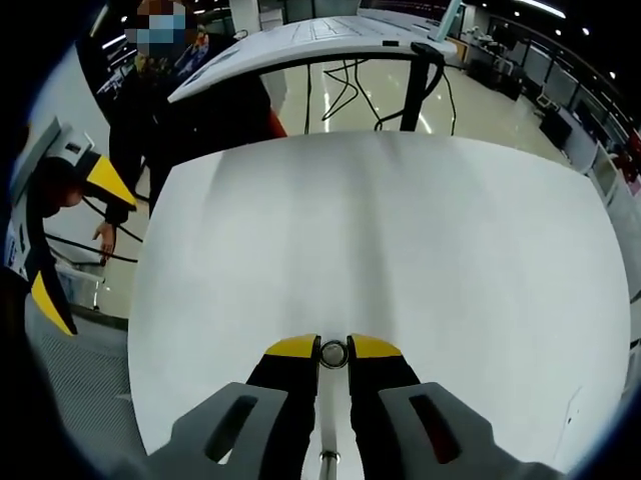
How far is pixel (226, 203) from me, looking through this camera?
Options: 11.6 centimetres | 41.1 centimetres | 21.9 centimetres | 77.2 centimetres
21.9 centimetres
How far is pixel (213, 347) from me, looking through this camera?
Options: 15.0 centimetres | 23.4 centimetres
15.0 centimetres
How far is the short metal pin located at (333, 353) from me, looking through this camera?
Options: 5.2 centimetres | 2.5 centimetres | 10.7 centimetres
10.7 centimetres
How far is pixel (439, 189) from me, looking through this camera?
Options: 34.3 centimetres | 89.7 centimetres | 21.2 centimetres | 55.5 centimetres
21.2 centimetres
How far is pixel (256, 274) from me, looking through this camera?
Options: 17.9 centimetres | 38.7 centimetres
17.9 centimetres
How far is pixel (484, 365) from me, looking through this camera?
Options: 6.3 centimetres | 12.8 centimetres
12.8 centimetres
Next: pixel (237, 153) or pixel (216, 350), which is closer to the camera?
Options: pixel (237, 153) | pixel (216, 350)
pixel (216, 350)
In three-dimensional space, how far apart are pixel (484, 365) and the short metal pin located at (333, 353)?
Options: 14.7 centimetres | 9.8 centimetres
14.7 centimetres
